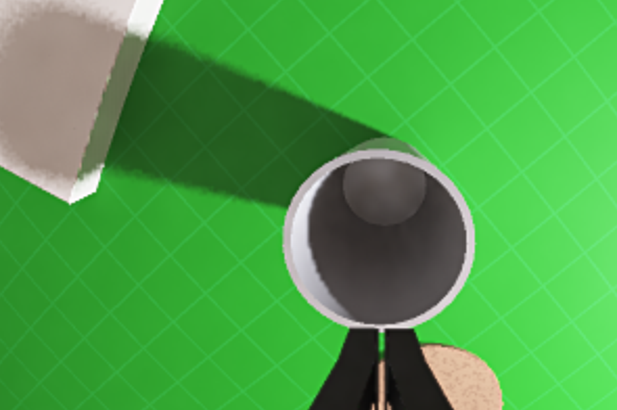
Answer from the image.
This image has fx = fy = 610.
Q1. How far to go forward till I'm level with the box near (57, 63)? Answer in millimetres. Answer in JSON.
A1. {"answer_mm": 135}

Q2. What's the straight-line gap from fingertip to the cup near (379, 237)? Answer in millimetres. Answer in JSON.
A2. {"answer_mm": 142}

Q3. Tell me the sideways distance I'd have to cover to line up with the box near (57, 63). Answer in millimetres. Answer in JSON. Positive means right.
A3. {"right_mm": -162}

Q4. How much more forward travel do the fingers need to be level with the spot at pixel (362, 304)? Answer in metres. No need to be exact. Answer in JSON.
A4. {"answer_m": 0.08}

